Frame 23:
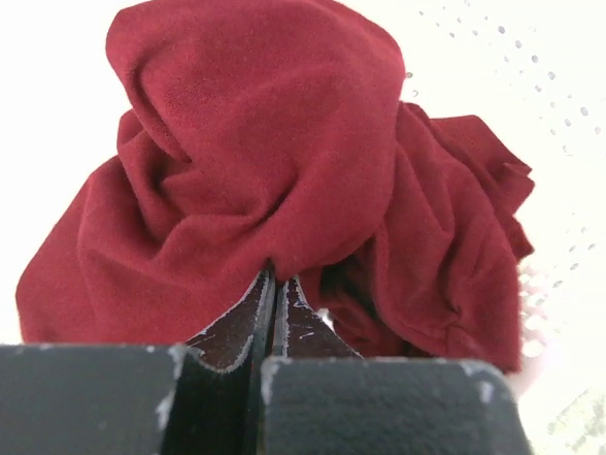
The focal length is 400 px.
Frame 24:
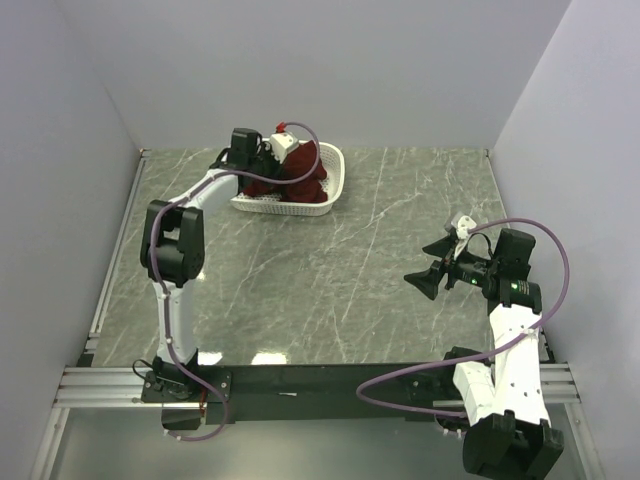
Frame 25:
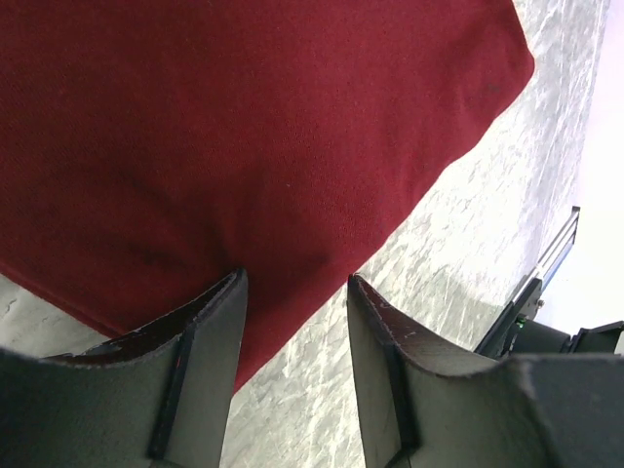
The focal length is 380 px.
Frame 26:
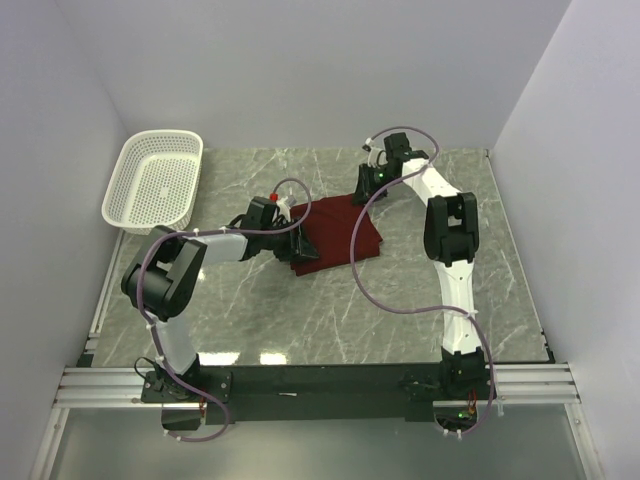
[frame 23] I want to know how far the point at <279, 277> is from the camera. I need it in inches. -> 5.5 inches.
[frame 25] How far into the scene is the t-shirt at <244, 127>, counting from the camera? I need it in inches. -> 4.8 inches.
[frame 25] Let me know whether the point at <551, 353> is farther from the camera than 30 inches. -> No.
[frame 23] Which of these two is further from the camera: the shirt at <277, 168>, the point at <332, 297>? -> The point at <332, 297>.
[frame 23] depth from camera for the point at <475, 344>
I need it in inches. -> 6.1 inches.
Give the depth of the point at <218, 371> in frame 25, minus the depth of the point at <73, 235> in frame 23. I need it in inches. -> -3.0 inches.
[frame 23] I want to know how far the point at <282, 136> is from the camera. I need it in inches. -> 5.7 inches.
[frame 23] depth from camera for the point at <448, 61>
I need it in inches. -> 9.8 inches.
